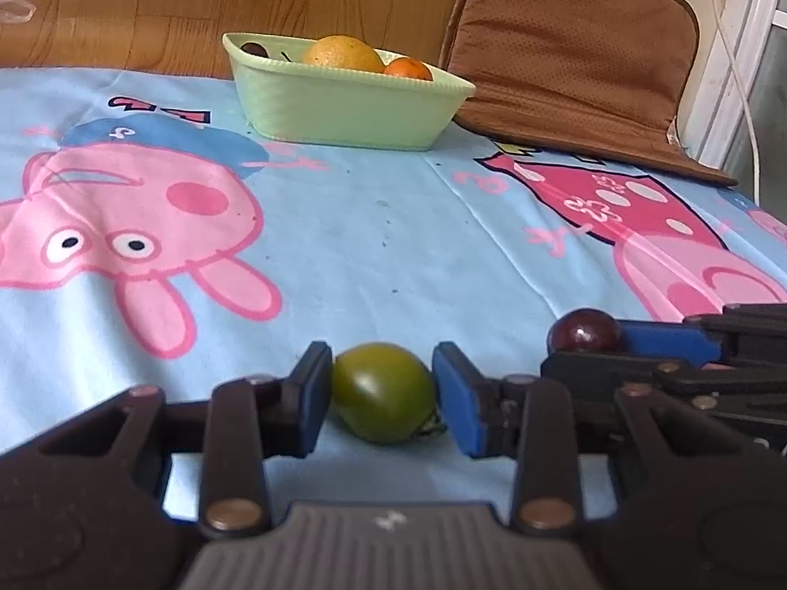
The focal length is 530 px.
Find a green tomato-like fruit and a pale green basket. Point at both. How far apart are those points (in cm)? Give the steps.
Green tomato-like fruit: at (383, 402), depth ≈ 13.7 cm
Pale green basket: at (335, 113), depth ≈ 33.8 cm
Gap across the image ≈ 12.7 cm
Depth gap = 33.8 - 13.7 = 20.1 cm
Straight-line distance = √(gap across the image² + depth gap²) = √(12.7² + 20.1²) = 23.8 cm
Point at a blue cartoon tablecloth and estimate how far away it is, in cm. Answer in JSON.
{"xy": [378, 227], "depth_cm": 26.4}
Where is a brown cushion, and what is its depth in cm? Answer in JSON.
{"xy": [570, 56], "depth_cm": 59.7}
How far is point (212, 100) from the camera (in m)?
0.398
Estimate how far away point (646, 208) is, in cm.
39.0
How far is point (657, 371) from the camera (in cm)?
14.5
